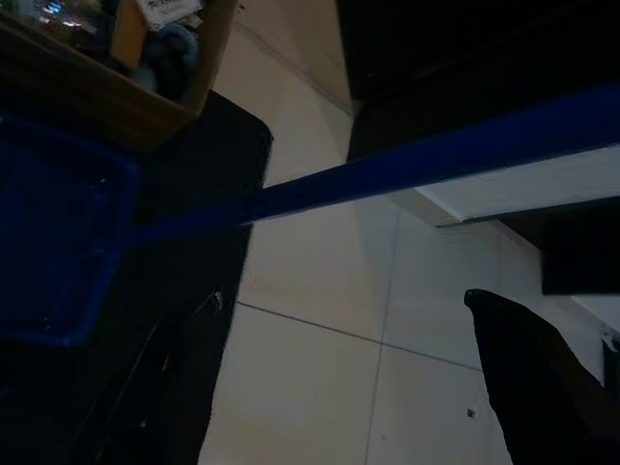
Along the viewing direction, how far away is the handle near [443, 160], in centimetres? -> approx. 14.1 centimeters
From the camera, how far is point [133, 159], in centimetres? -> approx. 58.9 centimeters
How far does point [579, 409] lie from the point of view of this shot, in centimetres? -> approx. 6.7 centimeters
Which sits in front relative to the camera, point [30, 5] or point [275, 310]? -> point [30, 5]
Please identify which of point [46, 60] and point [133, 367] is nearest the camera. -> point [133, 367]
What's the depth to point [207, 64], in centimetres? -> approx. 51.6 centimeters
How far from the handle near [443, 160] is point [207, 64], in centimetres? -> approx. 45.4 centimeters
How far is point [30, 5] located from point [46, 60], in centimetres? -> approx. 6.4 centimeters
